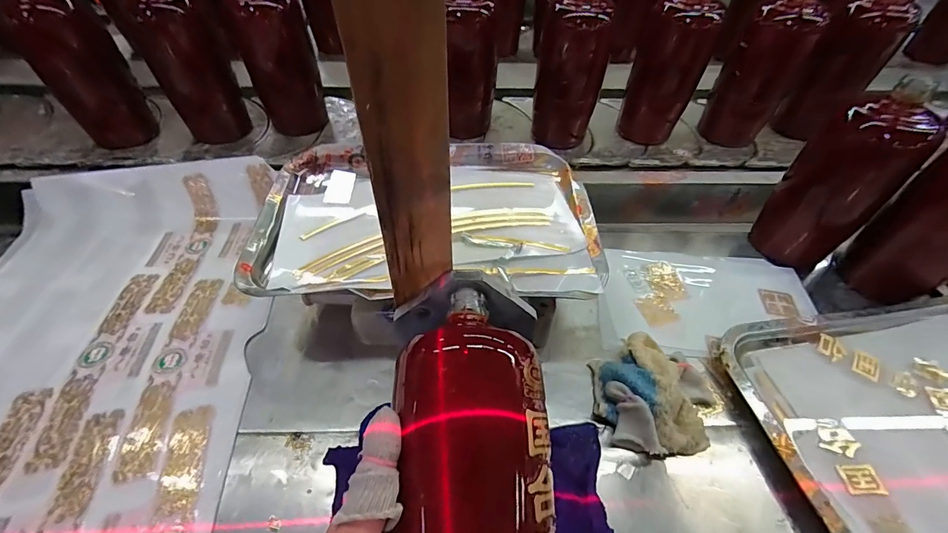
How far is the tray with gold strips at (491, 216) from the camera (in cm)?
37.7
